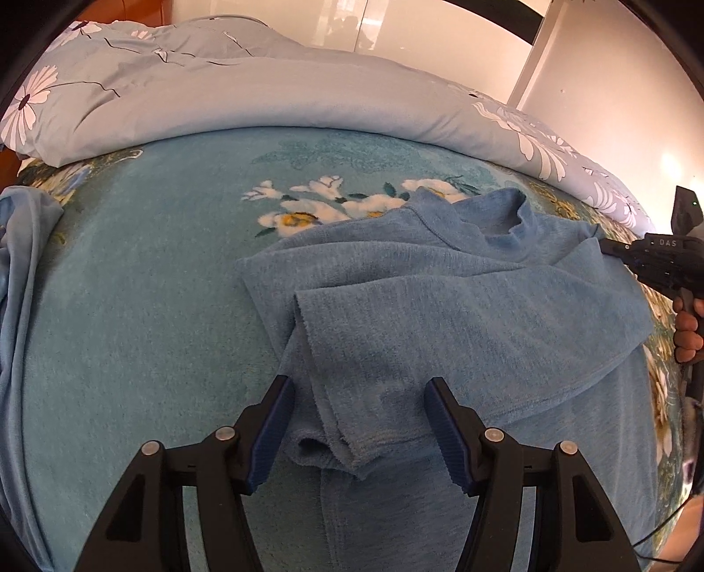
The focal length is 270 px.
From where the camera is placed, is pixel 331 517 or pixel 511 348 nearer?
pixel 331 517

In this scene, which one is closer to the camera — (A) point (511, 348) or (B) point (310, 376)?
(B) point (310, 376)

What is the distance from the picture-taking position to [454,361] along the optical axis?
125 millimetres

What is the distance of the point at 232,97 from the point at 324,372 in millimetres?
352

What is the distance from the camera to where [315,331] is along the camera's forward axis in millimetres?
117

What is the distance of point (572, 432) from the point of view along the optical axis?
126 mm

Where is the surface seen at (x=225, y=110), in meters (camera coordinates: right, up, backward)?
(-0.164, 0.249, -0.240)

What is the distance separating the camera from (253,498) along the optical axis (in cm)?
9.3

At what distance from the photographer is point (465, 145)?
0.314 m

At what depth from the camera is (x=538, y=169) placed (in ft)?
1.127

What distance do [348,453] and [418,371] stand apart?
0.048m

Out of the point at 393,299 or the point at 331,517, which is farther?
the point at 393,299

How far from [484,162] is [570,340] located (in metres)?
0.312

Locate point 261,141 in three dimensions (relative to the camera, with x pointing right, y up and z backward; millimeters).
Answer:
(-110, 195, -253)

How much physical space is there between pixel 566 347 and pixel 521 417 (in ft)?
0.233

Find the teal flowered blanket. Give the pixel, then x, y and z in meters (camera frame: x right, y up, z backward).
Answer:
[132,308], at (-0.140, 0.001, -0.126)

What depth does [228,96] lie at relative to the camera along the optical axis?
0.234m

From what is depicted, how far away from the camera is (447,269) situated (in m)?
0.162
